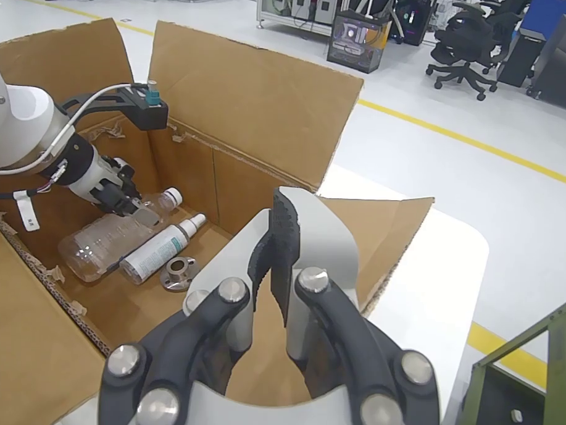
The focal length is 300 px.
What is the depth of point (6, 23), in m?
3.180
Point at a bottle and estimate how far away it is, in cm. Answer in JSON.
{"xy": [94, 251], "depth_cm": 39.8}
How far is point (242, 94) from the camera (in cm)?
36.0
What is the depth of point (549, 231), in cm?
144.0
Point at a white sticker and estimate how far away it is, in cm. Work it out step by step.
Pixel: (25, 206)
Opposite edges: (20, 191), (33, 231)
Size in the image = sqrt((33 - 20)^2 + (231 - 191)^2) = 42 px
Real size ≈ 3.6 cm
Distance = focal length * real size / size in the image = 300 * 3.6 / 42 = 25.7 cm
